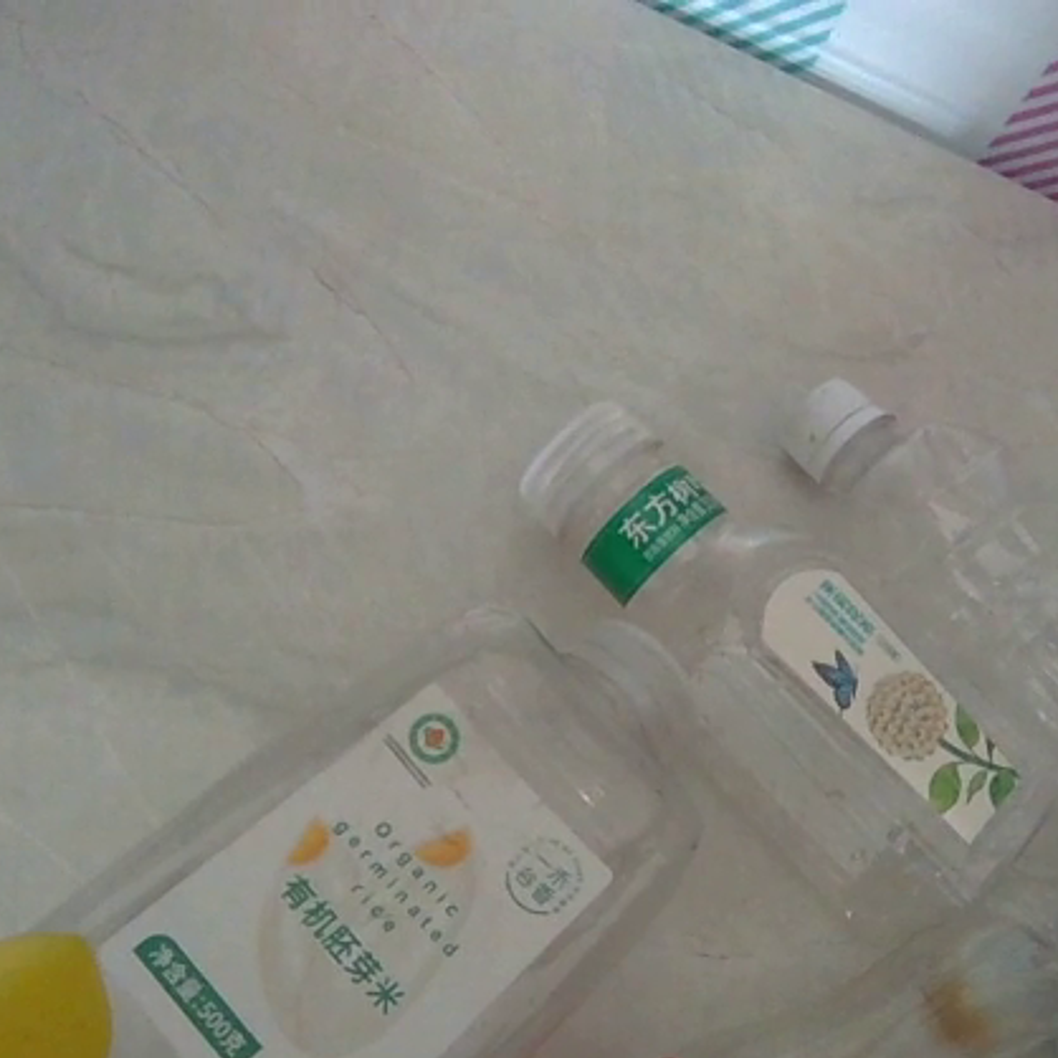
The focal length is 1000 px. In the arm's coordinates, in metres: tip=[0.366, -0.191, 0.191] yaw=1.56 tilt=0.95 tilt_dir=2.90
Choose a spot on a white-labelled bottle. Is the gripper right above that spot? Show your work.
White-labelled bottle: at (380, 912)
Spot straight below the gripper: (413, 1048)
Error right in the image ≈ -0.008 m
Error up in the image ≈ 0.026 m
Image right, in the arm's axes = (cos(yaw), sin(yaw)) = (cos(1.56), sin(1.56)) = (0.011, 1.000)
Image up, in the arm's axes = (-sin(yaw), cos(yaw)) = (-1.000, 0.011)
Move = error right · image right + error up · image up = -0.008 · (0.011, 1.000) + 0.026 · (-1.000, 0.011) = (-0.026, -0.008) m
New position = tip + move = (0.366, -0.191) + (-0.026, -0.008) = (0.340, -0.199) m
Distance to move = √((-0.026)² + (-0.008)²) = 0.027 m
Lined up (within 0.02 m)? 0.027 ≥ 0.02, so no
